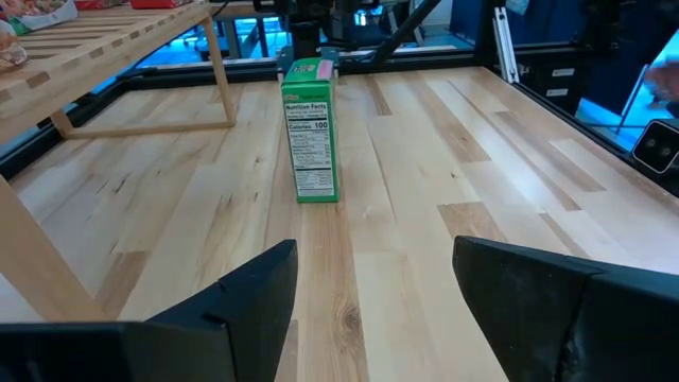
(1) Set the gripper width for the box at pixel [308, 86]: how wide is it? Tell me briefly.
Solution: The true width of the box at pixel [308, 86] is 1.6 in.
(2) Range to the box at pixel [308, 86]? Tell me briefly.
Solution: In this image, the depth of the box at pixel [308, 86] is roughly 11.0 in.
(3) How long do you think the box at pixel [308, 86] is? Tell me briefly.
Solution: The longest visible dimension of the box at pixel [308, 86] is 5.4 in.
